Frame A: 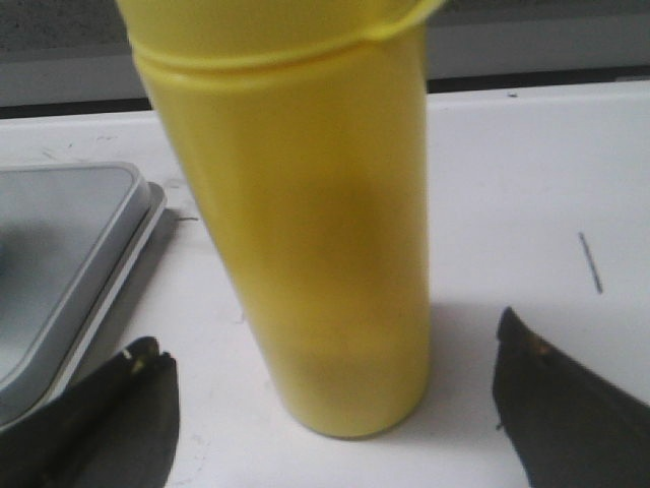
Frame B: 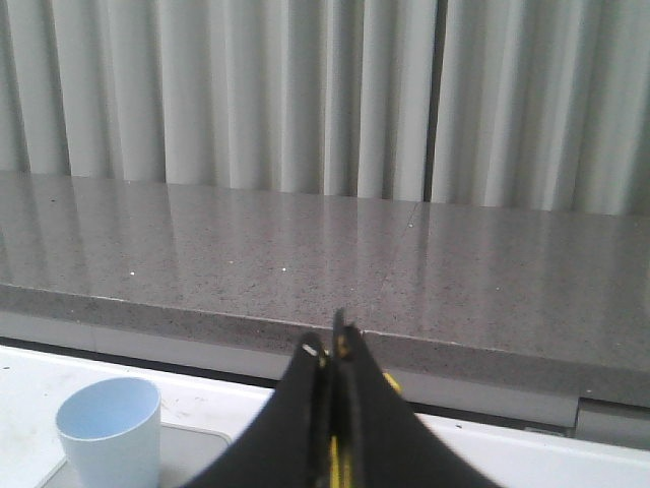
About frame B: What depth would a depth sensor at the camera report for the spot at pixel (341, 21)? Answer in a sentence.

The range from the camera to the spot at pixel (341, 21) is 109.0 cm.

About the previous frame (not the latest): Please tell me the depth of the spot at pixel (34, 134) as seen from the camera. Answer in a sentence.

The camera sees the spot at pixel (34, 134) at a depth of 39.9 cm.

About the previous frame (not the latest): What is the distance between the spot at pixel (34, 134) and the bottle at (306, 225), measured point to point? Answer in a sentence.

Measured in 3D, the distance from the spot at pixel (34, 134) to the bottle at (306, 225) is 37.3 cm.

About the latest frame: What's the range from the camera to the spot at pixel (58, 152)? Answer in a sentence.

In camera coordinates, the spot at pixel (58, 152) has a depth of 142.5 cm.

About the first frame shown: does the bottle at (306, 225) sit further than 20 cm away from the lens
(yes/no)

No

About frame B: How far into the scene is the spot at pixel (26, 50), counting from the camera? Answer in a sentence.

Looking through the camera, the spot at pixel (26, 50) is about 132.3 cm away.

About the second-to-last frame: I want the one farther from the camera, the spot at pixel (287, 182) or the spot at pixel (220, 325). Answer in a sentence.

When the spot at pixel (287, 182) and the spot at pixel (220, 325) are compared by camera distance, the farther is the spot at pixel (220, 325).

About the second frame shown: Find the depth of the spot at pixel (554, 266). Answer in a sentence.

The distance from the camera to the spot at pixel (554, 266) is 75.5 cm.

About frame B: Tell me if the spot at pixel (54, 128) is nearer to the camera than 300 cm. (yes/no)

Yes

